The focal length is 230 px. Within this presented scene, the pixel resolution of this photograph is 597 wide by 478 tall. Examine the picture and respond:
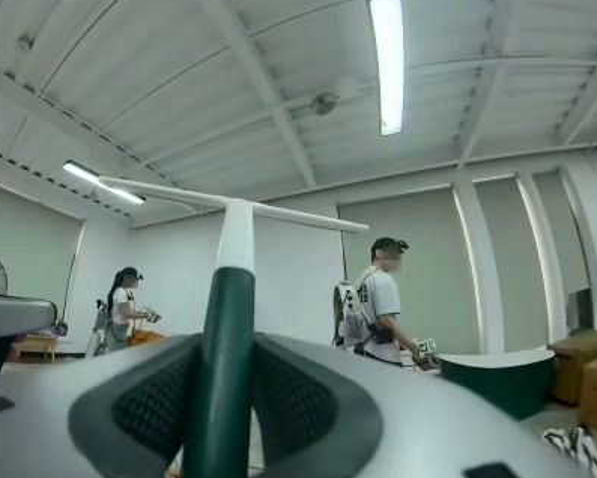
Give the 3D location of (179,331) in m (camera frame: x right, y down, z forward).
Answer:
(-1.727, 1.454, 2.990)

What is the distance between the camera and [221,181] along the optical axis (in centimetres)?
295.7

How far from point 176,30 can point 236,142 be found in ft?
4.21

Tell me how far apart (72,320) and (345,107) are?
4.96 meters

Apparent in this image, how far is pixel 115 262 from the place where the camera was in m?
3.42

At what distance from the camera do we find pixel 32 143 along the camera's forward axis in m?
1.40

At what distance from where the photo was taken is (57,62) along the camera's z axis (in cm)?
79.8

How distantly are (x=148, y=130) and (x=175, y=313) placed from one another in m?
2.70

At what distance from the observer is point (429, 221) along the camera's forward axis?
2.74 meters

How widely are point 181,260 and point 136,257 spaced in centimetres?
124.9

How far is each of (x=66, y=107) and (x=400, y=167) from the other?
12.141 feet

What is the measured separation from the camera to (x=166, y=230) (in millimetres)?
3624

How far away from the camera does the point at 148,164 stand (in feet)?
7.61

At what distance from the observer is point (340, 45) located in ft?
4.42

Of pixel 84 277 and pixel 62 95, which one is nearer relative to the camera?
pixel 62 95

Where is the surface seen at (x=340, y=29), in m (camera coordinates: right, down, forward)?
(0.377, -1.386, 1.226)

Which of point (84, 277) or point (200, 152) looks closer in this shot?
point (200, 152)

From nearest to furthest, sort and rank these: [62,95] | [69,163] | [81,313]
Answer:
[62,95] < [69,163] < [81,313]

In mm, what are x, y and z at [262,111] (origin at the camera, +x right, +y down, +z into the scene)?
(-272, -1121, 1817)

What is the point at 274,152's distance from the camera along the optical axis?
2499mm

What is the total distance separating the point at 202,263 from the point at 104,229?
225.0cm

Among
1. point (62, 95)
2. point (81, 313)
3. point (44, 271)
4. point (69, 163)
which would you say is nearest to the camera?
point (62, 95)

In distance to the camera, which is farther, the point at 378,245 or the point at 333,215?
the point at 333,215
